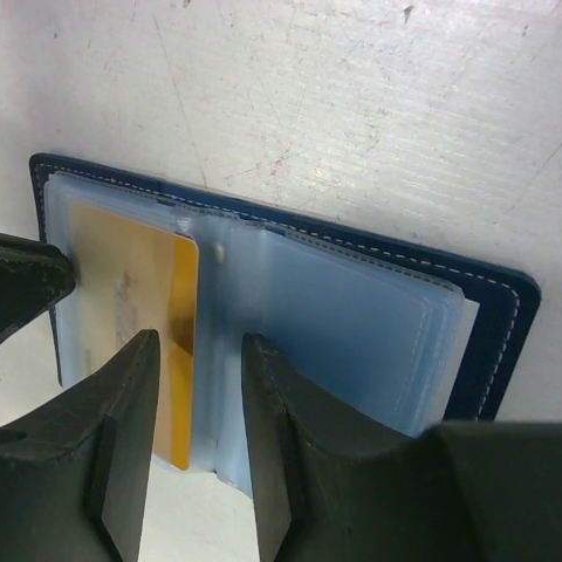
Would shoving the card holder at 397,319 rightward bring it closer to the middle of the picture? No
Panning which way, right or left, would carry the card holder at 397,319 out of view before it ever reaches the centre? Left
